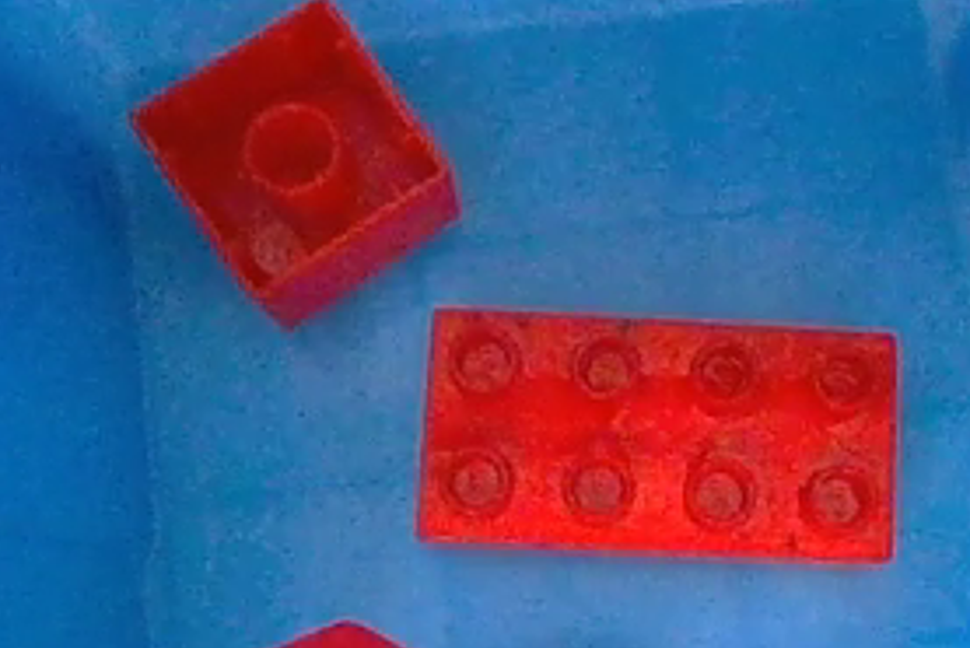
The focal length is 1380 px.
### Which way should I slide the crop box to centre the flat red brick at pixel 660,436, left or right?
right

### If this photo were flipped left to right, which half would the flat red brick at pixel 660,436 appear in, left or right?
left

